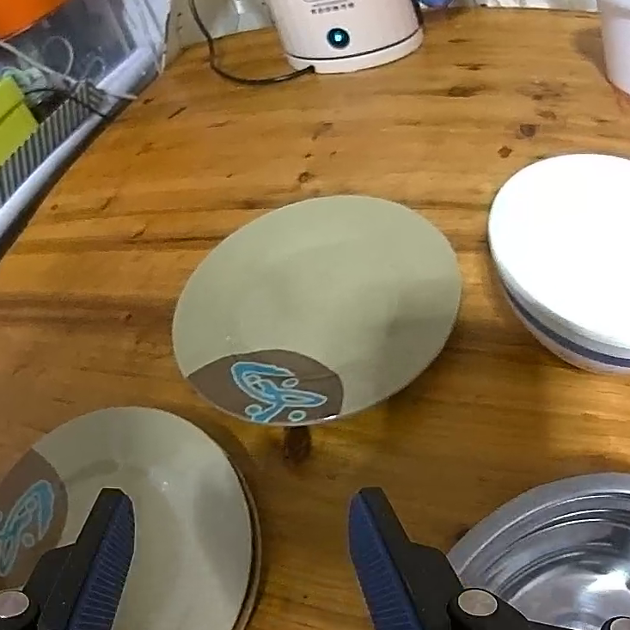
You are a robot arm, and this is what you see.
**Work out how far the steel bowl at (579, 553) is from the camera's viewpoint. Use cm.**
roughly 14.7 cm

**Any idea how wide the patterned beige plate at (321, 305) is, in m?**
roughly 0.148 m

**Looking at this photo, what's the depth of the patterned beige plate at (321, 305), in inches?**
roughly 10.6 in

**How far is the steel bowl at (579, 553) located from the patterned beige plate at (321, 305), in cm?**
roughly 17.2 cm

